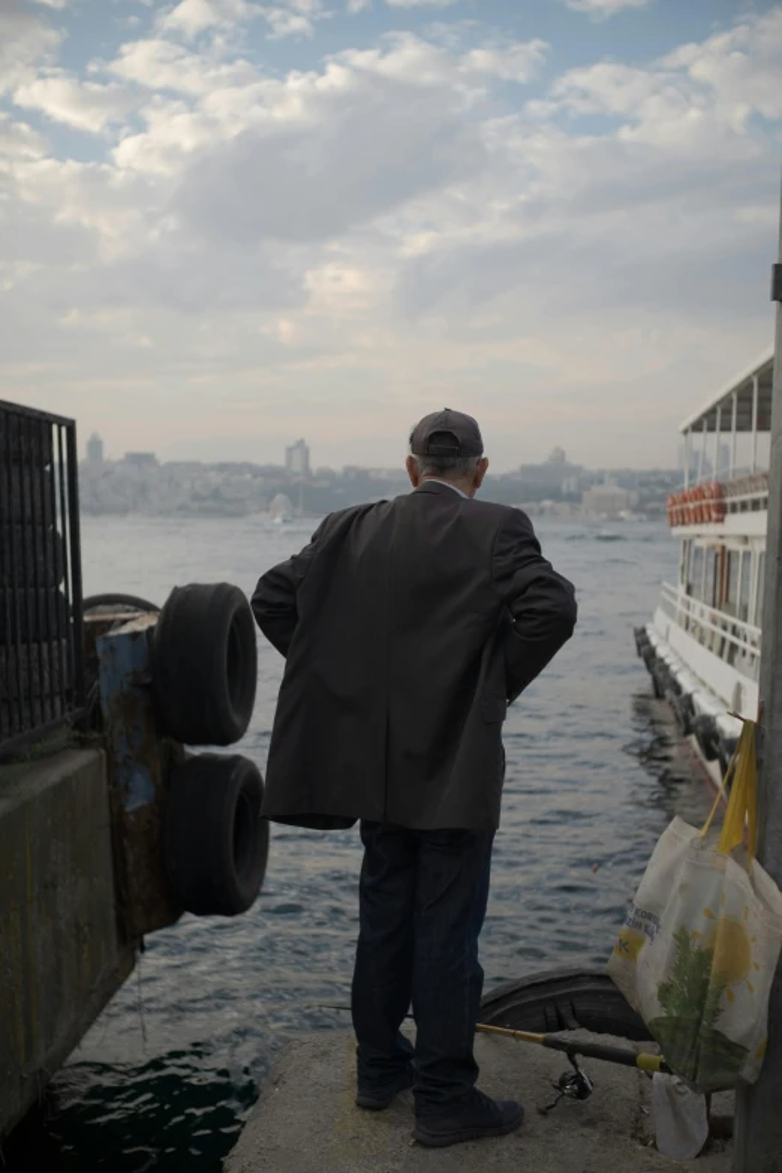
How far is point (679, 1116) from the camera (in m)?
3.014
